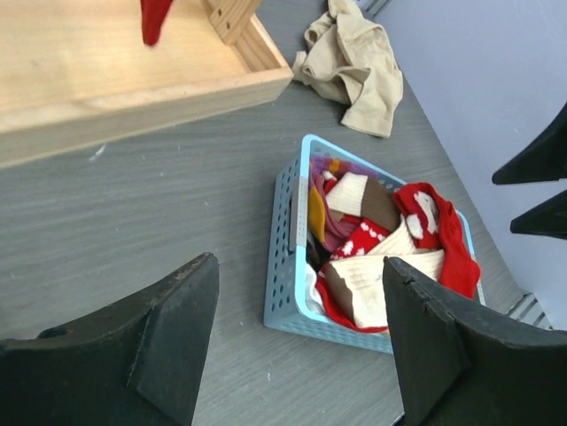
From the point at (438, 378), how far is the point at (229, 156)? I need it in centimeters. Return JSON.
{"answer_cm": 40.6}

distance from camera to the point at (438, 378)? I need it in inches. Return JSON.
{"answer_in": 3.3}

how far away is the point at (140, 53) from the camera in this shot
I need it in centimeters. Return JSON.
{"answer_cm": 44.9}

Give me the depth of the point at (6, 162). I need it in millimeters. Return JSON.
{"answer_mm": 323}

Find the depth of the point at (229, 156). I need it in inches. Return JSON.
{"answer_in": 18.2}

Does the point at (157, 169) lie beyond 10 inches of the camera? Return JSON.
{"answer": true}

